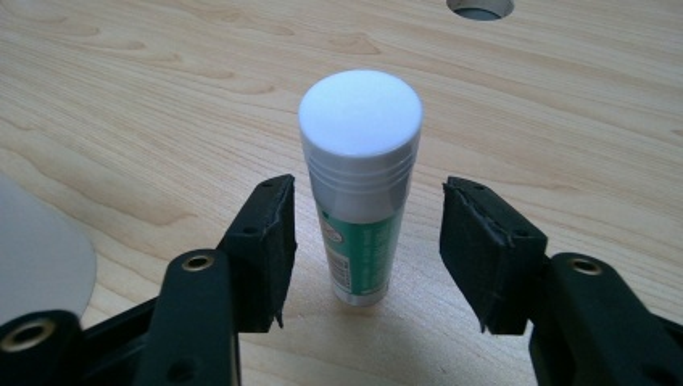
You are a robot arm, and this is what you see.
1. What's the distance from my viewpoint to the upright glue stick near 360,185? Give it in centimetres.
7.4cm.
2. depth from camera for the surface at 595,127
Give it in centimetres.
19.2cm.
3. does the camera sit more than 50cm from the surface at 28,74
No.
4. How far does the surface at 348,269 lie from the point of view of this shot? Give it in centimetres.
11.3cm.
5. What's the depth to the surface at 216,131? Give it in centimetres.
20.6cm.
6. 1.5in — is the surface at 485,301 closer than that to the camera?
No.
